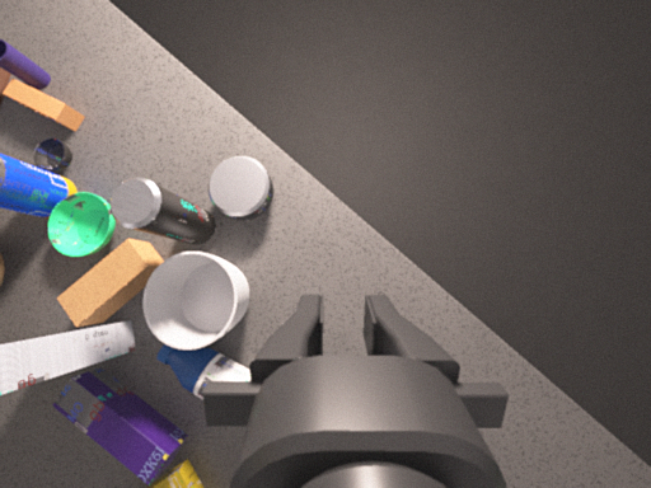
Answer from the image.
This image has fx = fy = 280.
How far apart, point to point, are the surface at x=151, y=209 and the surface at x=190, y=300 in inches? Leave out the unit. 6.4
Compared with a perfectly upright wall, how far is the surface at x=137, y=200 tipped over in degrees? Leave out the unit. 90
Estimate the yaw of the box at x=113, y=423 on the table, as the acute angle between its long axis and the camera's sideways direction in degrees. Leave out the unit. 33
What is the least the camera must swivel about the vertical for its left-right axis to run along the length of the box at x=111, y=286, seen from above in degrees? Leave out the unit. 41
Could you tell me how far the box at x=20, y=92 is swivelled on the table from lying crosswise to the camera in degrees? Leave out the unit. 27
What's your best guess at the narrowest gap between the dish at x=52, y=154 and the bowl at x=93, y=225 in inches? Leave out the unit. 2.3
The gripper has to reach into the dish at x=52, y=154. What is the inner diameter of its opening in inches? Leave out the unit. 1.9
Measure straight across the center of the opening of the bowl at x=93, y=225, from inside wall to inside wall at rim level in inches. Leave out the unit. 3.5
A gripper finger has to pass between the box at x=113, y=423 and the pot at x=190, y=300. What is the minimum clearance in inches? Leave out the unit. 4.4
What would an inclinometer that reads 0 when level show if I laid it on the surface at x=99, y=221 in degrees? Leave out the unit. 0
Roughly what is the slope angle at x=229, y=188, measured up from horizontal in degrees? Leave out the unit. 0
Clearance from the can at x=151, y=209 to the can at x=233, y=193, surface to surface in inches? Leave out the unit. 0.6
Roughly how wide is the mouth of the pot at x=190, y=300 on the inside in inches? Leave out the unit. 4.2
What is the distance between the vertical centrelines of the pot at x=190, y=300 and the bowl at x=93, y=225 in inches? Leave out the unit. 8.3
